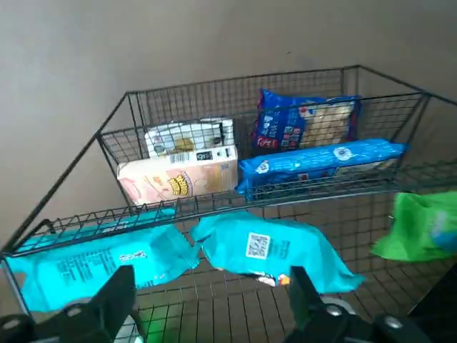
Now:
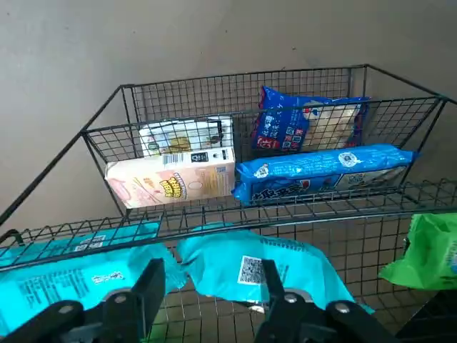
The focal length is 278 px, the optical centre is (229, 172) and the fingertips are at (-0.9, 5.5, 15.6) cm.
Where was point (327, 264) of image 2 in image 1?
[324, 240]
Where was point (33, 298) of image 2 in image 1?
[69, 275]
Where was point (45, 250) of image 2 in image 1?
[78, 233]
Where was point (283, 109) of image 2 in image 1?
[280, 109]
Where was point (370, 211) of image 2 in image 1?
[360, 190]
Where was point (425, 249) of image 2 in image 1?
[410, 224]
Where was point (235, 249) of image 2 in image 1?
[243, 227]
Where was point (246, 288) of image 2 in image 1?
[253, 261]
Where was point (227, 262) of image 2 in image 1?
[236, 238]
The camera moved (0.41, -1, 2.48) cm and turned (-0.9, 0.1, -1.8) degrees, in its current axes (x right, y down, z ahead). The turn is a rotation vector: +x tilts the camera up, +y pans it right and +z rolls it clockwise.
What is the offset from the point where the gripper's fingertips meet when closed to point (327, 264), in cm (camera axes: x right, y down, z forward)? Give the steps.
Same point in image 1: (324, 240)
Lens distortion: small
Without the rotation = (324, 240) rotated by (0.9, -0.1, 1.8) degrees = (321, 238)
Shift in y = 238 − 264 = -26 px
Pixels from centre = 238 − 172 = 66 px
Depth = (focal length × move down − pixels from centre × move ahead) ÷ shift = (278 × (-1) − 66 × 2.48) ÷ (-26) = (-278 − 163.68) ÷ (-26) = -441.68 ÷ (-26) = 17.0 cm
Right of the camera = (x − centre x) × depth ÷ focal length = (327 − 229) × 17.0 ÷ 278 = 6.0 cm
Down from the camera = (y − centre y) × depth ÷ focal length = (264 − 172) × 17.0 ÷ 278 = 5.6 cm
From the fingertips = (right, down, depth) − fingertips = (6.0, 5.6, 17.0) − (-0.9, 5.5, 15.6) = (6.9, 0.1, 1.4) cm
Would closing now pinch that exact spot? no
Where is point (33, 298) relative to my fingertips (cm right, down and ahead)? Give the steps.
Same point in image 1: (69, 275)
Lens distortion: small
Without the rotation = (69, 275) rotated by (0.9, -0.1, 1.8) degrees = (66, 265)
Shift in x = 66 − 33 = 33 px
Pixels from centre = 66 − 229 = -163 px
Depth = (focal length × move right − pixels from centre × move ahead) ÷ shift = (278 × 0.41 − (-163) × 2.48) ÷ 33 = (113.98 − (-404.24)) ÷ 33 = 518.22 ÷ 33 = 15.7 cm
Right of the camera ≈ -11.2 cm
Down from the camera ≈ 7.2 cm
From the fingertips = (right, down, depth) − fingertips = (-11.2, 7.2, 15.7) − (-0.9, 5.5, 15.6) = (-10.3, 1.7, 0.1) cm
Would closing now pinch that exact spot? no
